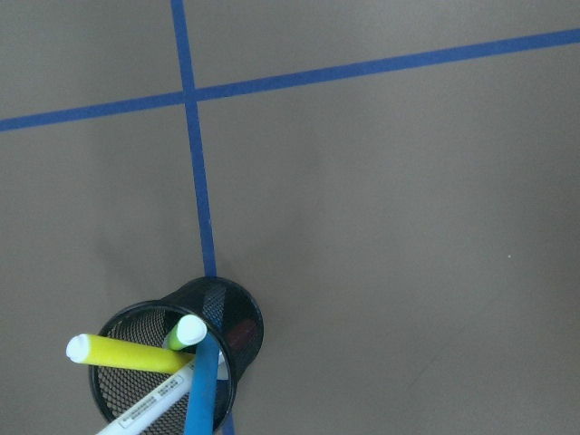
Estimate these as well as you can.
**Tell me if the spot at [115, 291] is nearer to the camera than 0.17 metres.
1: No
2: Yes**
1

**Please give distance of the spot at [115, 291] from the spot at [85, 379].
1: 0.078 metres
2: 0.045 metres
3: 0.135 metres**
1

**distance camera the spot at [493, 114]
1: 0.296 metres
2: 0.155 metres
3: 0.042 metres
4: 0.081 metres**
1

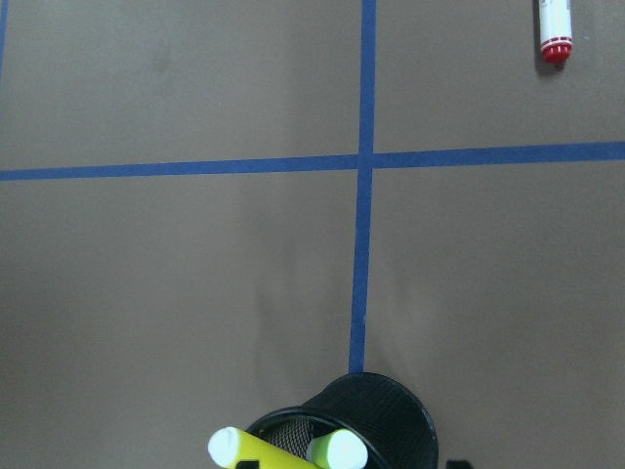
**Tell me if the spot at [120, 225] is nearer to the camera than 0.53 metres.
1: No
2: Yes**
2

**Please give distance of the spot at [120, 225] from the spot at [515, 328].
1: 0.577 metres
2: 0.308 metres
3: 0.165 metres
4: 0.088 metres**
2

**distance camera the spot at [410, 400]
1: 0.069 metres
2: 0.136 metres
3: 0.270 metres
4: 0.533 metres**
3

